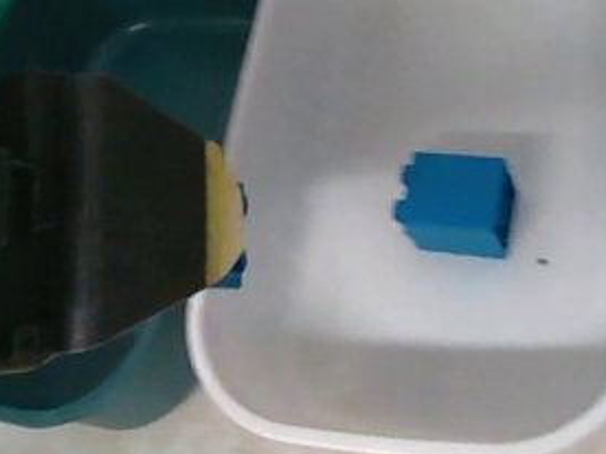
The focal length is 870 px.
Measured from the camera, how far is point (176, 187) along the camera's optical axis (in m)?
0.201

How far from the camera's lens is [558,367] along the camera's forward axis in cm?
32.8

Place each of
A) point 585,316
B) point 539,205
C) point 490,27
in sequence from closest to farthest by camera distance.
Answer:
point 585,316 < point 539,205 < point 490,27

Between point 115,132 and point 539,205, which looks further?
point 539,205

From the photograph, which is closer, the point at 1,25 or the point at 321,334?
the point at 321,334

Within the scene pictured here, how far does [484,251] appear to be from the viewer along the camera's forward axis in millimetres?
348

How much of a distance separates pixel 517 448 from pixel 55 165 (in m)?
0.160

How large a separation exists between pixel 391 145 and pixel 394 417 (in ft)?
0.408

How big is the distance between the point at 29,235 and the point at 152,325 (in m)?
0.156

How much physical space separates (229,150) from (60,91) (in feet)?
0.541

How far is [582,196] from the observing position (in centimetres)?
35.2

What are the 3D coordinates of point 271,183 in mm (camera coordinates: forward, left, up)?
(374, 14, 19)

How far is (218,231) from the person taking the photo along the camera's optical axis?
8.30 inches

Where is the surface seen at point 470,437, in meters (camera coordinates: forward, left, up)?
(0.331, -0.064, -0.079)

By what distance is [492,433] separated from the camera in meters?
0.328

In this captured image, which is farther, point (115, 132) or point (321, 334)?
point (321, 334)

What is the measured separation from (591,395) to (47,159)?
0.223 meters

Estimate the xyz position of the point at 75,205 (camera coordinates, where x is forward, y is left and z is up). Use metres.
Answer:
(0.183, 0.047, 0.005)

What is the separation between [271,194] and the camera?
0.374m

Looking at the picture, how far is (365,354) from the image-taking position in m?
0.362

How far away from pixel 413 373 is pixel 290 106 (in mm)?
128

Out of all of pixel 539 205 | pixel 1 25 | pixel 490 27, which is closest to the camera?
pixel 539 205

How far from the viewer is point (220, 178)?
0.697ft
